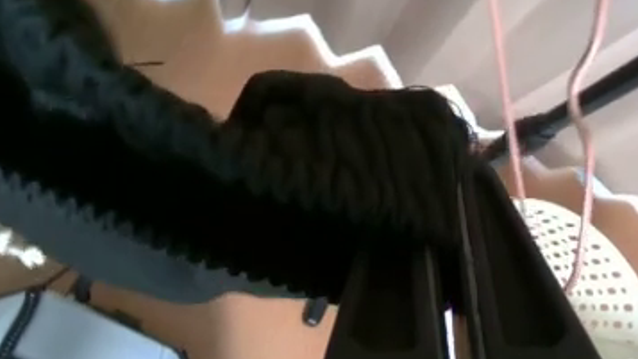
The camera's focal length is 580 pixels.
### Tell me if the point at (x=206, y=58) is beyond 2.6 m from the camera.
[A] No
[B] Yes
A

